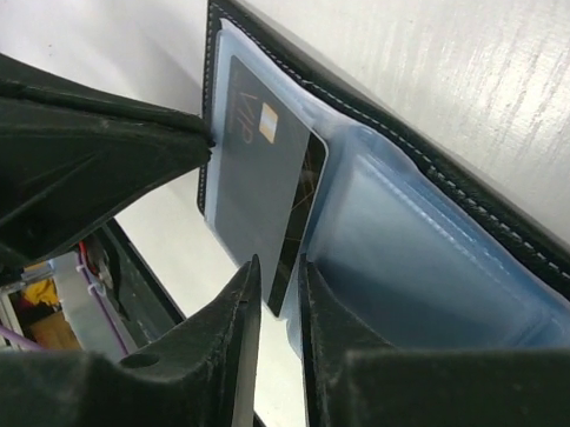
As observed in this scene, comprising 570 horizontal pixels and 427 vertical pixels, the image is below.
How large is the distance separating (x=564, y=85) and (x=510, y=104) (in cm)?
1.1

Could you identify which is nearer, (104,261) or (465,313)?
(465,313)

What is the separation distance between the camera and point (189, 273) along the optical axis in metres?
0.28

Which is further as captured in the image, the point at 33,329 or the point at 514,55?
the point at 33,329

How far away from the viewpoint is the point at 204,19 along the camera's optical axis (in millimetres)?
171

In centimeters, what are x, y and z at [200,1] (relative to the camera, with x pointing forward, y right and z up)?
(16.9, -3.1, 7.8)

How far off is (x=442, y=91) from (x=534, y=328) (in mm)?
55

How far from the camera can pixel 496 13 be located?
0.09 metres

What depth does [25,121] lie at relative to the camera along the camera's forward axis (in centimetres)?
14.4

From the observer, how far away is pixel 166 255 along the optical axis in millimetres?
300

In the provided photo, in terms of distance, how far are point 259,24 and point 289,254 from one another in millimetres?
75

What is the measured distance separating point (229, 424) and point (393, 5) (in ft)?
0.31

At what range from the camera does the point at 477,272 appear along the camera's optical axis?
10.1 centimetres

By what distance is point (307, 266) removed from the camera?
0.444 ft

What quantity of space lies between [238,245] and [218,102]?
5.8 cm

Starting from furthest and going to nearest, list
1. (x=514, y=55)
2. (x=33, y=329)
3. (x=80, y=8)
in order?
(x=33, y=329) → (x=80, y=8) → (x=514, y=55)

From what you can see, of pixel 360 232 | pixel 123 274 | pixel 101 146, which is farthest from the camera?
pixel 123 274

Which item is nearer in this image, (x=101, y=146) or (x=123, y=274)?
(x=101, y=146)

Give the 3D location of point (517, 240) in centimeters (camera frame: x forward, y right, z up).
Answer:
(9.5, 4.9, -0.6)

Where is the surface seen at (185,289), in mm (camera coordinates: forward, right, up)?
(292, -62, -48)

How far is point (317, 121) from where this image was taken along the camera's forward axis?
4.87 inches

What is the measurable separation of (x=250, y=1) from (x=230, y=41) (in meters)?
0.01

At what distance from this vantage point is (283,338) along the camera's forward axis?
0.21 meters
